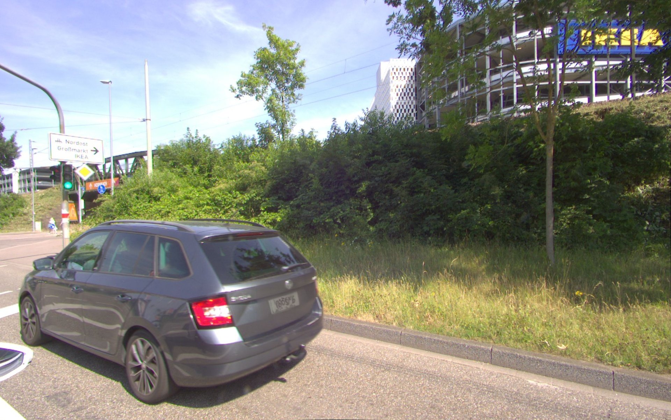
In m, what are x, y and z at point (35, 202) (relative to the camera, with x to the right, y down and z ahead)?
(-38.64, -1.67, 44.17)

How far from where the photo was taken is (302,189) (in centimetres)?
1269

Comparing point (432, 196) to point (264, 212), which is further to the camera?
point (264, 212)

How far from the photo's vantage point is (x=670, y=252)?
7807 millimetres

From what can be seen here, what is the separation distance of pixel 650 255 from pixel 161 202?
53.6 feet

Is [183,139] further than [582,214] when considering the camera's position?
Yes

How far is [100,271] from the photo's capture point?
3.28 metres

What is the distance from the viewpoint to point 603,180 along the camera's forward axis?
9.54 m

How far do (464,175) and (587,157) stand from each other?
3611 millimetres

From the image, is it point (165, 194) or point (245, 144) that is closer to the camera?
point (165, 194)

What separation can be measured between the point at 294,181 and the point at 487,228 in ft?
25.8

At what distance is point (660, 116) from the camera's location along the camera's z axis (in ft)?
45.7

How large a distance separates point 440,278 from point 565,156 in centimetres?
778

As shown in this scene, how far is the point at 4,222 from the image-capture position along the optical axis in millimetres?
43748

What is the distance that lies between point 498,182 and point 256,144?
48.1ft

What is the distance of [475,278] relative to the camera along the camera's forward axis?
6138 mm

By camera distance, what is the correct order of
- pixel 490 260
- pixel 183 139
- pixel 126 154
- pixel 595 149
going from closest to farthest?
pixel 490 260 < pixel 595 149 < pixel 183 139 < pixel 126 154

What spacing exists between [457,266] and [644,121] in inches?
519

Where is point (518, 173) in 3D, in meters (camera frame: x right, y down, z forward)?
(5.76, -1.30, 10.85)

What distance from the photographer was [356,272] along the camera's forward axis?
24.4ft

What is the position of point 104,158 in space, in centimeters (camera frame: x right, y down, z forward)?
(-820, -196, 1216)

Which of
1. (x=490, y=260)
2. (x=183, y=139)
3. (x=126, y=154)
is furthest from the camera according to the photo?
(x=126, y=154)

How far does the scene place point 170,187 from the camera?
1730cm
